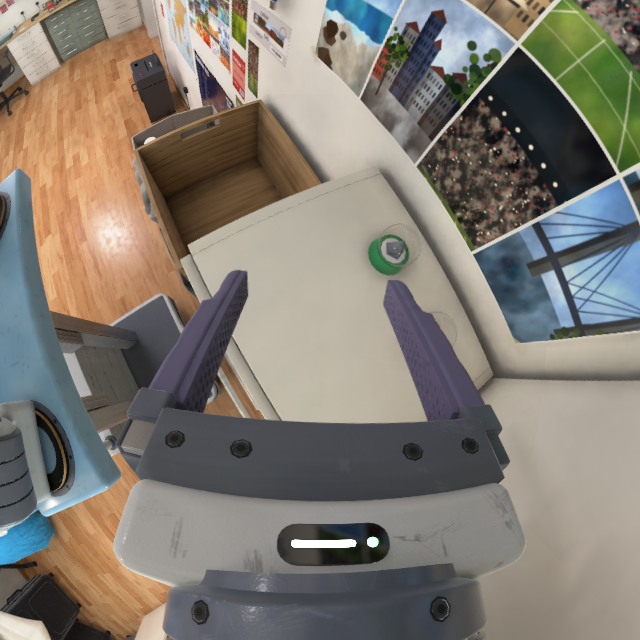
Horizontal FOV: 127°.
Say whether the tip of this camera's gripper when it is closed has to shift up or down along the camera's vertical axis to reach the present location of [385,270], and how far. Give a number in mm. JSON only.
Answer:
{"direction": "up", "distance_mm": 43}

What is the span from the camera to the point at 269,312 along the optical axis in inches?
12.80

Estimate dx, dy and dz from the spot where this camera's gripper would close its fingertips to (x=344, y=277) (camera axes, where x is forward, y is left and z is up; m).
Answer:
(0.180, -0.031, 0.033)

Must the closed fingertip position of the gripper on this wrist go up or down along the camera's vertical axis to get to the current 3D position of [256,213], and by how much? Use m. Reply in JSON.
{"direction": "up", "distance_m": 0.113}

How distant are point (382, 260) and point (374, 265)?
0.056 ft

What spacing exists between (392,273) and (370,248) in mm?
42

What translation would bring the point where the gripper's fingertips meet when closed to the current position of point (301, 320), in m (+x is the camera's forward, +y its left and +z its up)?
(0.164, 0.020, -0.020)

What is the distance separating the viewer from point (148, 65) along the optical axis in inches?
43.90

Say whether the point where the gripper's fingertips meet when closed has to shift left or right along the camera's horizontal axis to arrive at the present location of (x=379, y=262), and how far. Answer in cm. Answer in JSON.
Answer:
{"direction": "right", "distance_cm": 7.5}

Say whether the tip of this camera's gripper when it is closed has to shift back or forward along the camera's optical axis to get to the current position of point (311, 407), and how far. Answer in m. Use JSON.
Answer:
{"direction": "forward", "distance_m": 0.153}

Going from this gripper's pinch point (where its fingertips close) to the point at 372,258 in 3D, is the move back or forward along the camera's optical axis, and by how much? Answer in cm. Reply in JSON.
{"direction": "forward", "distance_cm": 18.4}

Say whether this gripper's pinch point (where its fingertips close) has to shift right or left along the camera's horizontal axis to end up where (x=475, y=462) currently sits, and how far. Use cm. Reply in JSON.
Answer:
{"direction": "right", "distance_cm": 3.7}

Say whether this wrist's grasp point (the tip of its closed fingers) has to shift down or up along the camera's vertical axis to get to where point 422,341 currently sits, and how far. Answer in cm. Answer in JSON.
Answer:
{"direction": "down", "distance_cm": 2.8}

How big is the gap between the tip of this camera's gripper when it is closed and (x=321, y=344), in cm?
17.1

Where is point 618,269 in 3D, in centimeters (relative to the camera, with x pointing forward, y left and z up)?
(15.4, -26.4, 4.5)

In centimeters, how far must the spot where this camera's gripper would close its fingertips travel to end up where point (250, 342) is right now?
17.4

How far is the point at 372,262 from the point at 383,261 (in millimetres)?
19

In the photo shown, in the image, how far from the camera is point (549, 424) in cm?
21.1

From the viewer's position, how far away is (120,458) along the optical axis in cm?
122.8

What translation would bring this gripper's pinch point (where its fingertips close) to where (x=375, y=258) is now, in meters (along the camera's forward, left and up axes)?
(0.179, -0.070, 0.057)
